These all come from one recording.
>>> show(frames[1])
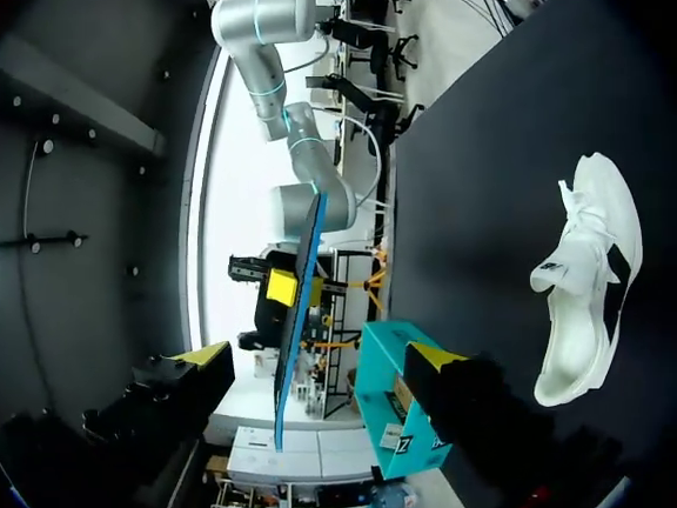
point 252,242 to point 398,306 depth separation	2.26 m
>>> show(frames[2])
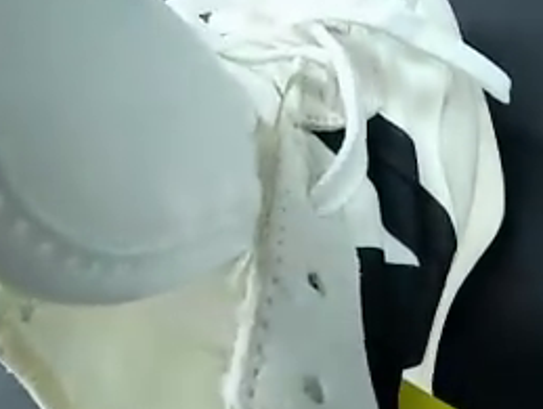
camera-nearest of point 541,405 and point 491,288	point 541,405
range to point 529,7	0.18 m
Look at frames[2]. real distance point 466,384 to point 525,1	0.19 m
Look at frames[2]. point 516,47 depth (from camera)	0.18 m
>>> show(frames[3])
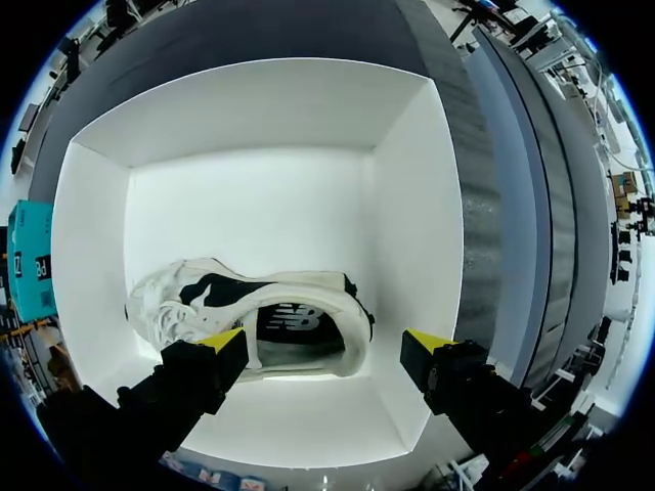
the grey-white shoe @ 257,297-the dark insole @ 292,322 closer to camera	the grey-white shoe
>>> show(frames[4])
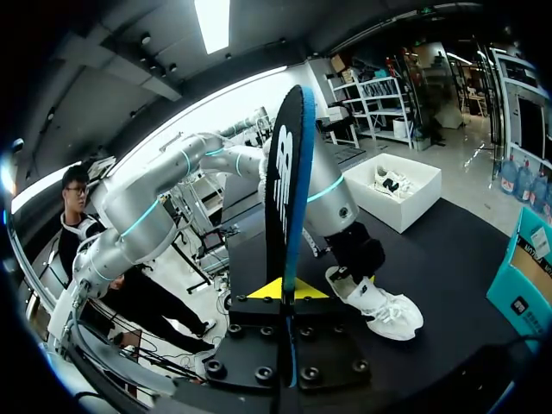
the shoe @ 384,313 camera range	0.31 m
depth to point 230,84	3.50 m
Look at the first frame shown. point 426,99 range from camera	2.05 m
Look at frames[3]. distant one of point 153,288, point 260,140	point 260,140
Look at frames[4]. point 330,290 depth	0.52 m
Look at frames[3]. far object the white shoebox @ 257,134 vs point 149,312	the white shoebox @ 257,134
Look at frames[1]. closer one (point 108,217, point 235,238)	point 108,217
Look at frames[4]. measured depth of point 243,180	1.95 m
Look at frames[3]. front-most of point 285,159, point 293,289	point 293,289
